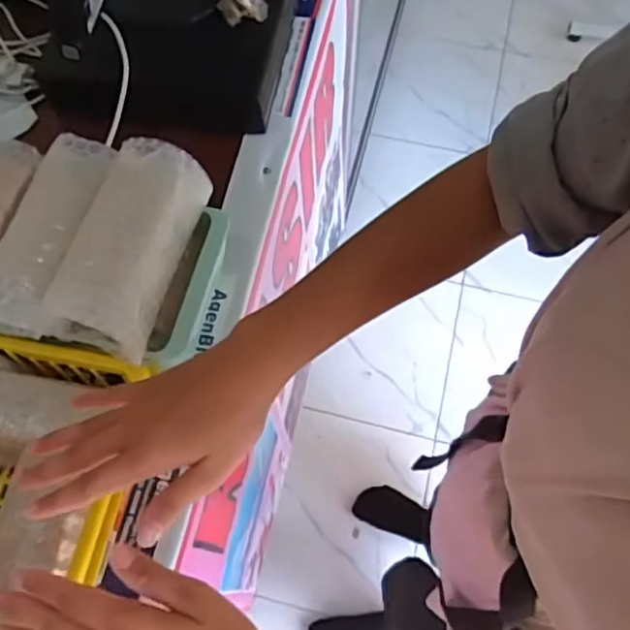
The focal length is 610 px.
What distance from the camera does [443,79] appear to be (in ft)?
5.327

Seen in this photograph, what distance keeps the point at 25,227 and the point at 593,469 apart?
410 mm

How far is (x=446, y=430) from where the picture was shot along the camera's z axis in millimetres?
1323

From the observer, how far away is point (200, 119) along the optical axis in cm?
67.3

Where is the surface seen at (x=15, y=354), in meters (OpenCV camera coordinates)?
(-0.237, 0.031, 0.482)

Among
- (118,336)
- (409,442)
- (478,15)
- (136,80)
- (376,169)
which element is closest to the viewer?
(118,336)

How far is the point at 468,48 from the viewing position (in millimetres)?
1678

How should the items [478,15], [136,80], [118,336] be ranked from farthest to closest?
1. [478,15]
2. [136,80]
3. [118,336]

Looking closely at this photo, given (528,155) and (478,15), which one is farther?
(478,15)

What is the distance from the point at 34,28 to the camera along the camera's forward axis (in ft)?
2.236

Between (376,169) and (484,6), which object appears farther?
(484,6)

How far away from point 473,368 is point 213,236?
0.973 metres

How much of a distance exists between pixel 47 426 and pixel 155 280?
142mm

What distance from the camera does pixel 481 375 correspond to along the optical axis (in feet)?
4.421

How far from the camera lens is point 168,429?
1.175ft

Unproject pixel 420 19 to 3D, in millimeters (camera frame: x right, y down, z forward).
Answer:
(297, -833, 1716)

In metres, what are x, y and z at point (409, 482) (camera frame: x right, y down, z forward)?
(0.198, 0.350, 1.274)

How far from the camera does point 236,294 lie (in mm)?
578

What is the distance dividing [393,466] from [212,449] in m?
0.994

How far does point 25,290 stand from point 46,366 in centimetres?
8.3

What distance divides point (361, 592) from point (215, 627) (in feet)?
3.129

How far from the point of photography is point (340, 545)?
122.7 centimetres

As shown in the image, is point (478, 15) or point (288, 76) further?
point (478, 15)
